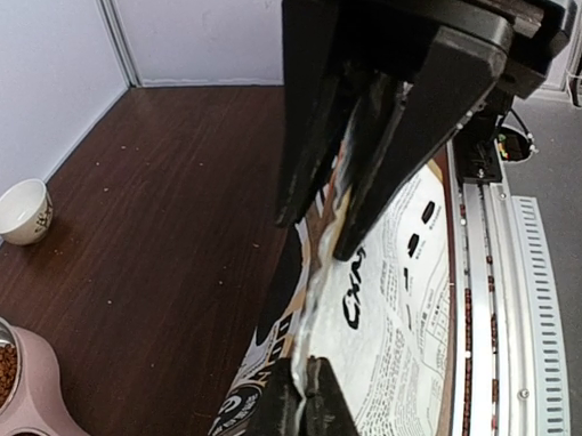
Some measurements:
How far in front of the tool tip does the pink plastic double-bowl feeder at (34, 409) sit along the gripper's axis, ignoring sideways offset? The pink plastic double-bowl feeder at (34, 409): 9.2 cm.
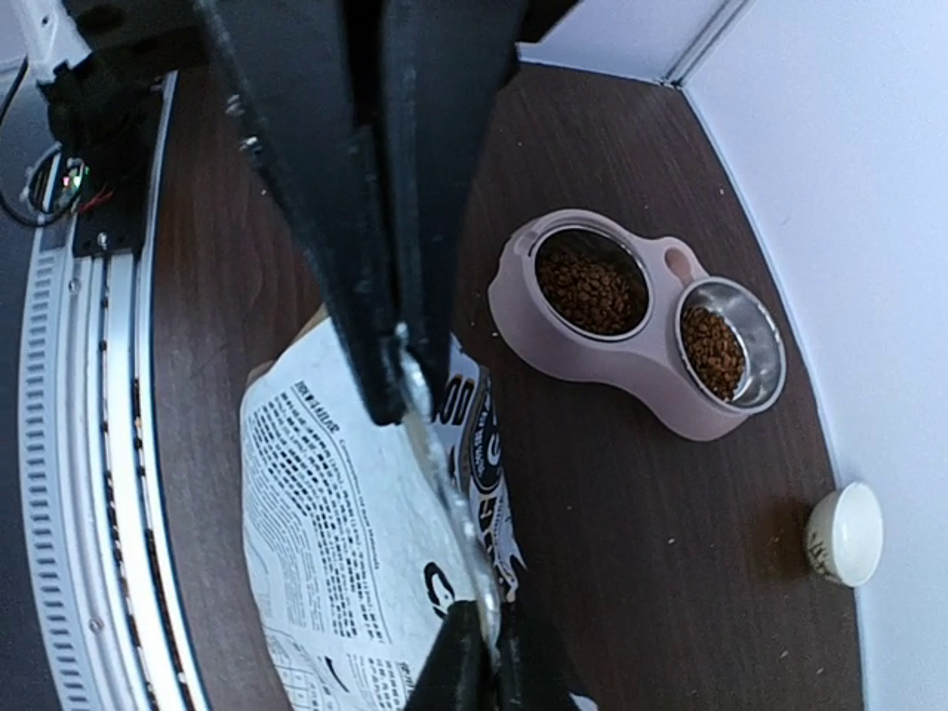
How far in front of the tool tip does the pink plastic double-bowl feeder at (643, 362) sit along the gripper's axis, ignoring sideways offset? The pink plastic double-bowl feeder at (643, 362): 32.0 cm.
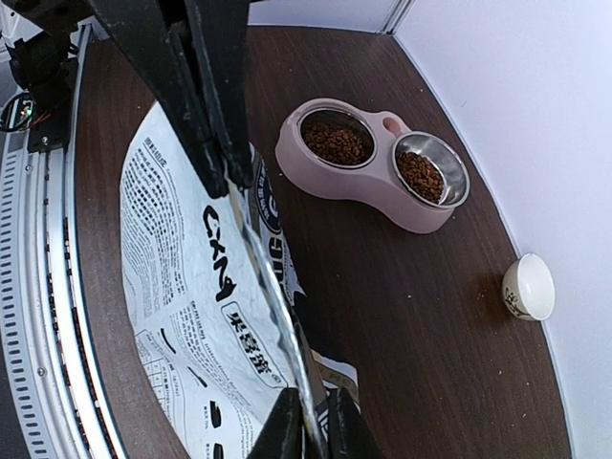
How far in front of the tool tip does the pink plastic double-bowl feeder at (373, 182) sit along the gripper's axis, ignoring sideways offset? The pink plastic double-bowl feeder at (373, 182): 36.8 cm.
